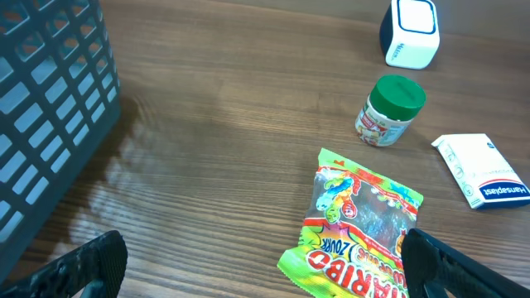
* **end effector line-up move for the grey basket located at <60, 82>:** 20 cm to the left / 2 cm up
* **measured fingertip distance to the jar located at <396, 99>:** 31 cm
